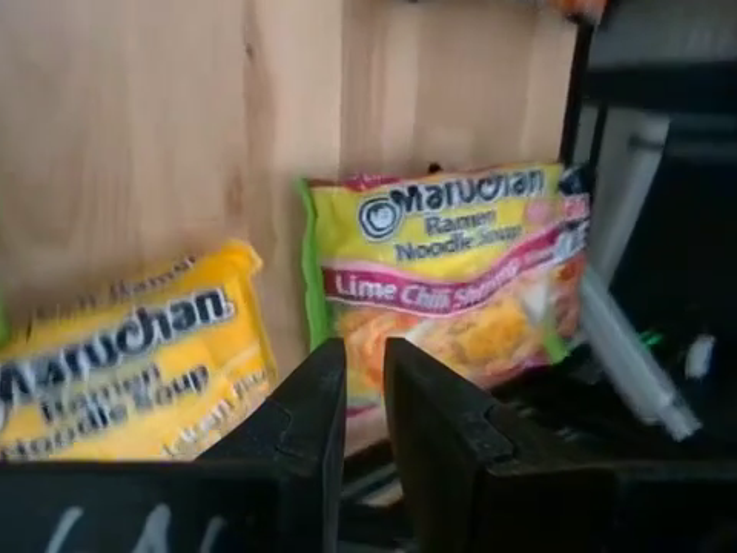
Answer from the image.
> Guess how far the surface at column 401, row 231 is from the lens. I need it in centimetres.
Roughly 21.8cm from the viewpoint.
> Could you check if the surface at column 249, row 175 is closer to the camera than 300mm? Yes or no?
Yes.
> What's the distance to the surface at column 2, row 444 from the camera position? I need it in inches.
It's roughly 5.4in from the lens.
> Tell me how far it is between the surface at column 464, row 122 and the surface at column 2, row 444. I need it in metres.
Just about 0.254m.
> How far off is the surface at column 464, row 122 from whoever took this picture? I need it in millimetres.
It's 280mm away.
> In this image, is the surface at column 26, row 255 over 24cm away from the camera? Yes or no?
No.
